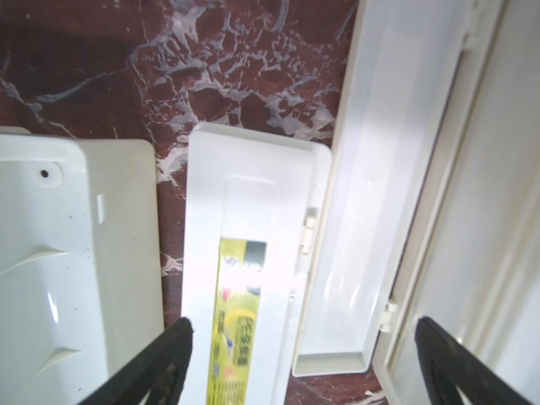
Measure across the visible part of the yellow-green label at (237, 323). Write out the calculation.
Real size ≈ 3.0 cm
Opposite edges: (213, 321), (255, 325)
Size in pixels = √((255 − 213)² + (325 − 321)²) = 42 px
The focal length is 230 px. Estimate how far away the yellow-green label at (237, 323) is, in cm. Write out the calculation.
Distance from the camera = focal length × real size ÷ size in pixels = 230 × 3.0 ÷ 42 = 16.4 cm
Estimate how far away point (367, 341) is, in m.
0.222
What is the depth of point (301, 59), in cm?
15.8
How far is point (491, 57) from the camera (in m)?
0.149
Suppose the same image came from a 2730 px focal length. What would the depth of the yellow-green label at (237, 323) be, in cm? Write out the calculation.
Distance from the camera = focal length × real size ÷ size in pixels = 2730 × 3.0 ÷ 42 = 195.0 cm
